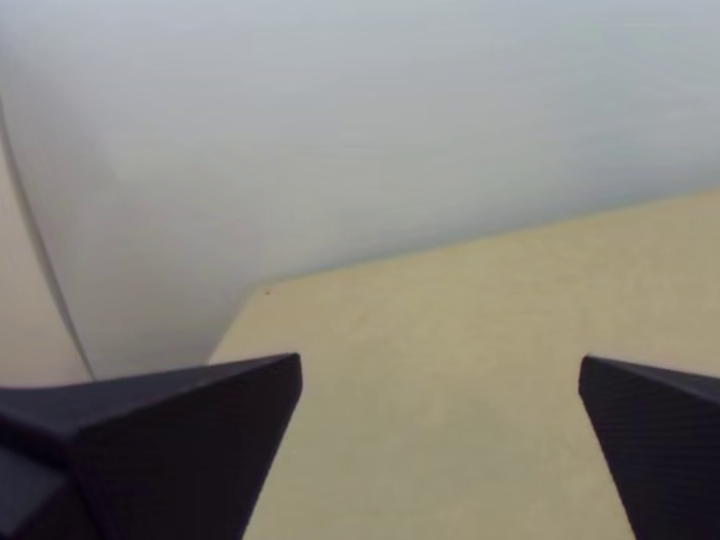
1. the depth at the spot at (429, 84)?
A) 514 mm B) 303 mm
A
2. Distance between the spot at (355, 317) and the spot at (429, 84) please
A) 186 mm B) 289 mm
B
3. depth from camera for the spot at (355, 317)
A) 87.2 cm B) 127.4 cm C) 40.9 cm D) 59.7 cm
C
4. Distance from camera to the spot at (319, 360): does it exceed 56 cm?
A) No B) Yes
A
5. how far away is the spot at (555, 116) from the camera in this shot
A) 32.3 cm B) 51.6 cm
B
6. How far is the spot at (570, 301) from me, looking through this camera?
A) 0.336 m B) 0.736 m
A
